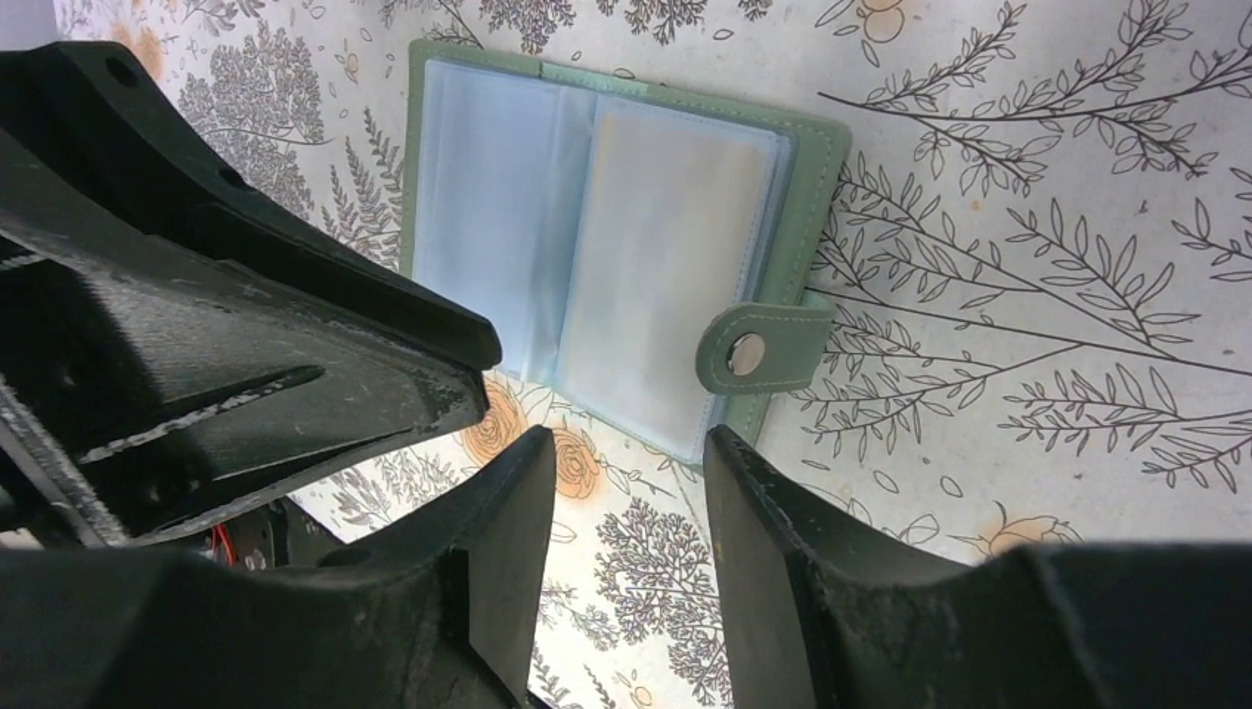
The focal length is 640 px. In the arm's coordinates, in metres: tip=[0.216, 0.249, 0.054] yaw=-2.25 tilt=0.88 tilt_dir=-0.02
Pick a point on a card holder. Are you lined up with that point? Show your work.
Card holder: at (614, 198)
Spot straight below the gripper: (709, 403)
Error right in the picture ≈ -0.032 m
Error up in the picture ≈ 0.056 m
Picture right, in the arm's axes = (cos(yaw), sin(yaw)) = (cos(-2.25), sin(-2.25)) = (-0.628, -0.778)
Picture up, in the arm's axes = (-sin(yaw), cos(yaw)) = (0.778, -0.628)
Move = error right × picture right + error up × picture up = -0.032 × (-0.628, -0.778) + 0.056 × (0.778, -0.628) = (0.064, -0.010) m
New position = tip + move = (0.216, 0.249) + (0.064, -0.010) = (0.280, 0.239) m
Distance to move = √(0.064² + (-0.010)²) = 0.065 m
Lined up (within 0.02 m)? 0.065 ≥ 0.02, so no
